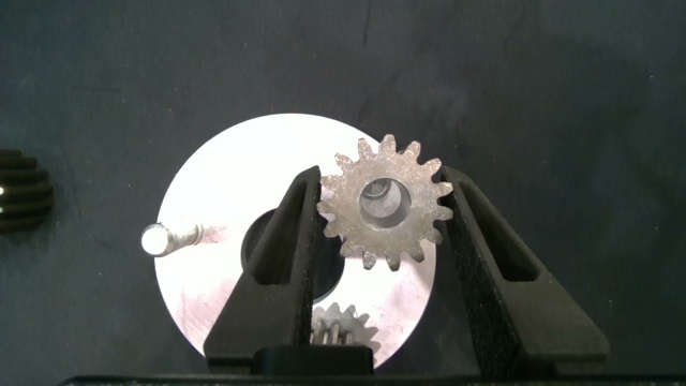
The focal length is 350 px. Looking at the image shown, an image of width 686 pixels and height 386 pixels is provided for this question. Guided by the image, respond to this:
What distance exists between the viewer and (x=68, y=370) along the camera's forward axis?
0.19 metres

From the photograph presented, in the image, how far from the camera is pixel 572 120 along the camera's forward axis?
0.16 m

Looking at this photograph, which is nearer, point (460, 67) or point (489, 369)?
point (489, 369)

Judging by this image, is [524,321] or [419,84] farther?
[419,84]

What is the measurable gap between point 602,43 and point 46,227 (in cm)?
29.0

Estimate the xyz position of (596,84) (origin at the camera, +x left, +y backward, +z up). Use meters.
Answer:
(-0.116, -0.162, 0.051)

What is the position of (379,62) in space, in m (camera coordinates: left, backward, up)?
(-0.015, -0.165, 0.062)

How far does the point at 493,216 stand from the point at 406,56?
3.97 inches

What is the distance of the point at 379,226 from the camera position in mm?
104

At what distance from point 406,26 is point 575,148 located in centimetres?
9.9

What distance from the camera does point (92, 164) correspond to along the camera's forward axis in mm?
176

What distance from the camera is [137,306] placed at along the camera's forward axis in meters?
0.18

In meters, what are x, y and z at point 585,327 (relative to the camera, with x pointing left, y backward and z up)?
(-0.046, -0.067, -0.026)

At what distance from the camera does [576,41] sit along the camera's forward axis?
160 mm

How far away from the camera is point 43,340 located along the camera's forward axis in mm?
186

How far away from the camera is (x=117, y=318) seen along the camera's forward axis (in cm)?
18.3

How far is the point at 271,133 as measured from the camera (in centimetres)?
16.4

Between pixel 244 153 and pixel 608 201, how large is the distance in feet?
0.58

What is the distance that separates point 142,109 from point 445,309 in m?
0.18

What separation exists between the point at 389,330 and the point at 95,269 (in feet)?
0.51

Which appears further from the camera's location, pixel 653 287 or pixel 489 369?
pixel 653 287
